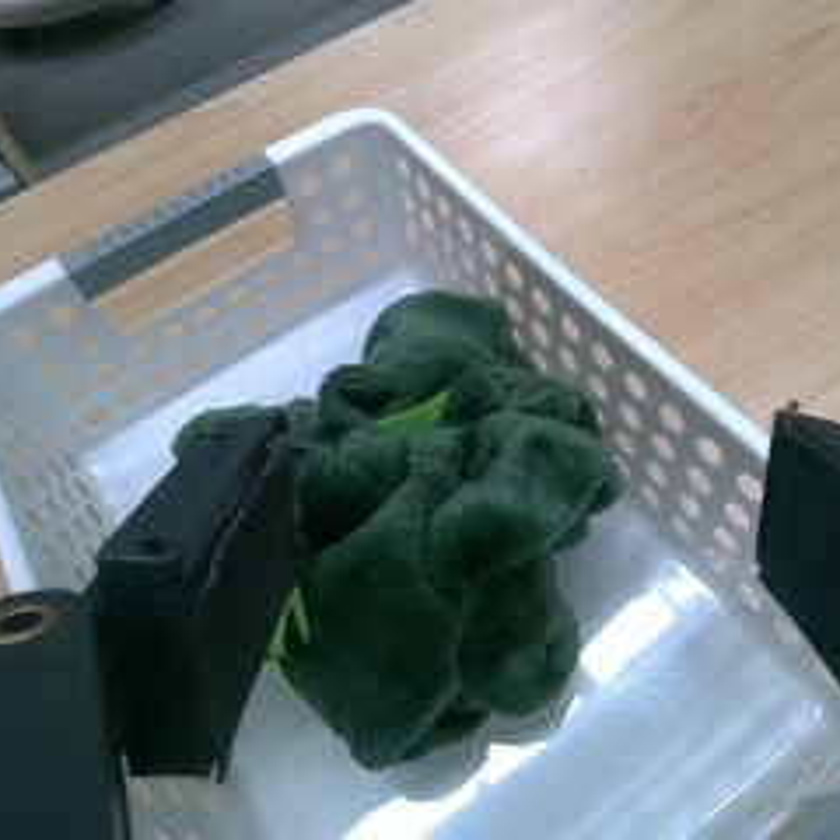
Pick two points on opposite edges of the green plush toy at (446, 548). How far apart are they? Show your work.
True span ≈ 14.0 cm
Edges: (438, 743), (458, 295)
Span in the image = √((458 - 438)² + (743 - 295)²) = 448 px
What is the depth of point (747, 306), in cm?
30.4
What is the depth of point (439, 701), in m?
0.182
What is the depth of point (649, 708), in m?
0.224
